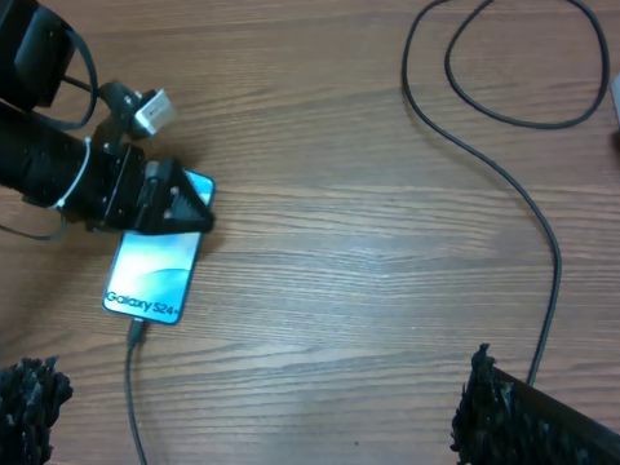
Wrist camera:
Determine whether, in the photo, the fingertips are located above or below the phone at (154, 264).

below

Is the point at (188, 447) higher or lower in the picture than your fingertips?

lower

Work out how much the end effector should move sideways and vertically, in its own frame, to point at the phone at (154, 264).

left by 11.3 cm and down by 13.7 cm

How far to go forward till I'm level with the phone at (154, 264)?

30.1 cm

